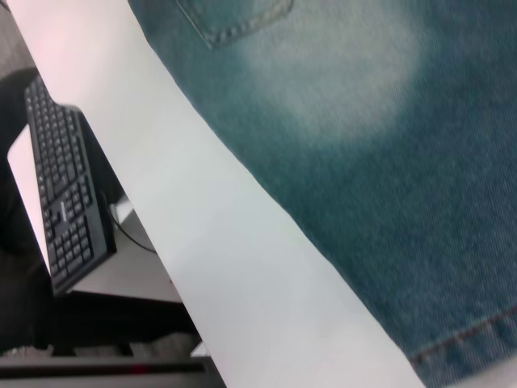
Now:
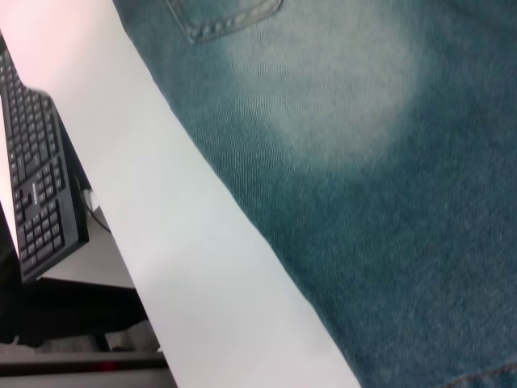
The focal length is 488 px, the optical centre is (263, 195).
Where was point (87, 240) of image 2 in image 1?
[115, 251]
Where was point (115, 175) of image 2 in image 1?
[144, 171]
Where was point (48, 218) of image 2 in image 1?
[77, 233]
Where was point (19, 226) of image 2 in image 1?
[50, 243]
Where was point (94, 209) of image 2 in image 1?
[121, 221]
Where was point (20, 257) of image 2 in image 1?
[51, 272]
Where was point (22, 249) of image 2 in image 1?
[52, 264]
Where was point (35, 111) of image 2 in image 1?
[62, 136]
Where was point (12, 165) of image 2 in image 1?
[41, 187]
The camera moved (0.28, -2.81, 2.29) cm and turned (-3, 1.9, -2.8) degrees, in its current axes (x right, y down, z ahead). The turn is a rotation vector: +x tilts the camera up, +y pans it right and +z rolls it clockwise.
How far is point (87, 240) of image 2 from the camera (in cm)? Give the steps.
In image 1: (115, 251)
Lens distortion: small
Without the rotation = (115, 251) rotated by (3, -1.9, 2.8) degrees = (96, 218)
Parallax in y = 218 − 240 = -22 px
Pixels from centre = 218 − 195 = 23 px
Depth = (focal length × move down − pixels from centre × move ahead) ÷ parallax = (488 × (-2.81) − 23 × 2.29) ÷ (-22) = (-1371.28 − 52.67) ÷ (-22) = -1423.95 ÷ (-22) = 64.7 cm
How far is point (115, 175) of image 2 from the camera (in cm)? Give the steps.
In image 1: (144, 171)
Lens distortion: small
Without the rotation = (144, 171) rotated by (3, -1.9, 2.8) degrees = (128, 139)
Parallax in y = 139 − 175 = -36 px
Pixels from centre = 139 − 195 = -56 px
Depth = (focal length × move down − pixels from centre × move ahead) ÷ parallax = (488 × (-2.81) − (-56) × 2.29) ÷ (-36) = (-1371.28 − (-128.24)) ÷ (-36) = -1243.04 ÷ (-36) = 34.5 cm
